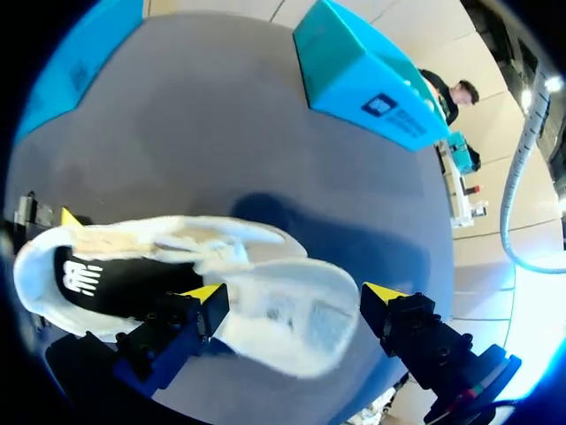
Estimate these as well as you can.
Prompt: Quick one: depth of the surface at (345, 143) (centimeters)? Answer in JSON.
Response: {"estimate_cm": 29.6}

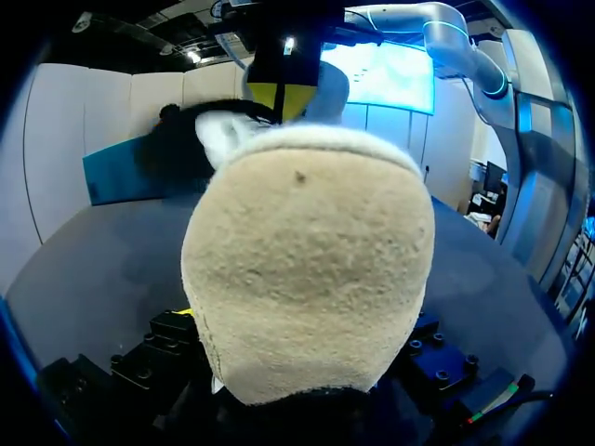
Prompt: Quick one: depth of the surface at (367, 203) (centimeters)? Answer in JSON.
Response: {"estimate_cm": 4.0}

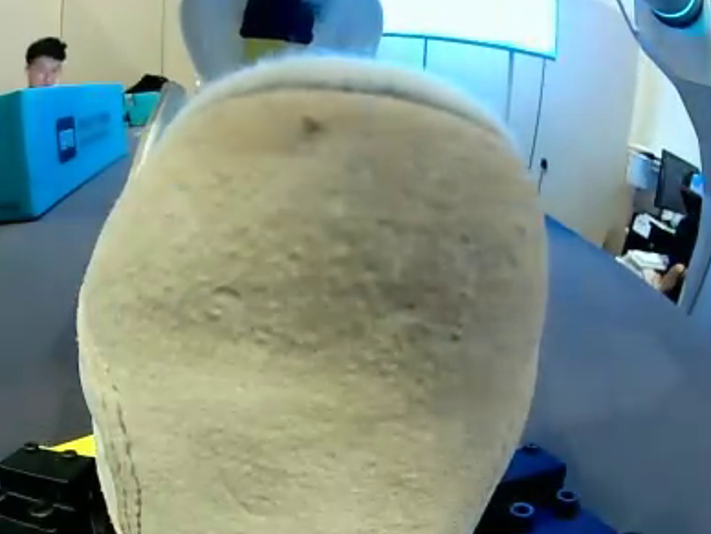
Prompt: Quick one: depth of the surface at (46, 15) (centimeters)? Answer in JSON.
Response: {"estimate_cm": 158.6}

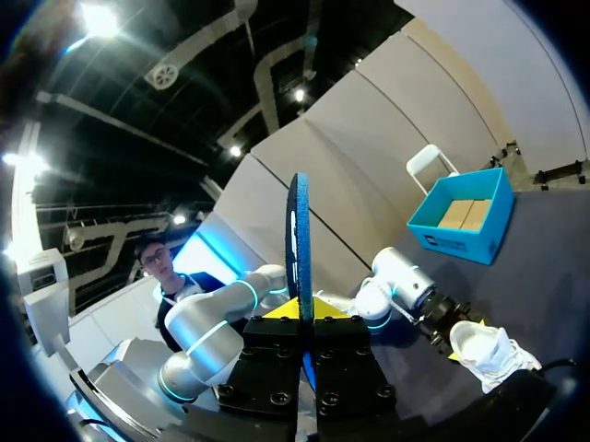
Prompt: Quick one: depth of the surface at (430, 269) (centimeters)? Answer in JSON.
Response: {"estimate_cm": 61.0}

